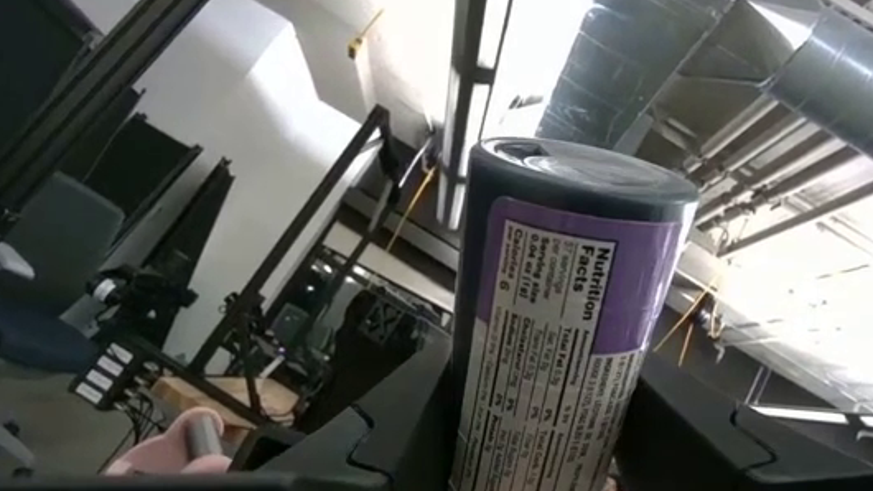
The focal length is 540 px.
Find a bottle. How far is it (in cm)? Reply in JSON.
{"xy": [550, 345], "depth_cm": 7.5}
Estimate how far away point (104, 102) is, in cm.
52.1
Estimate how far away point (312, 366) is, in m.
2.530
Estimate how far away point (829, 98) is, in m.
1.701
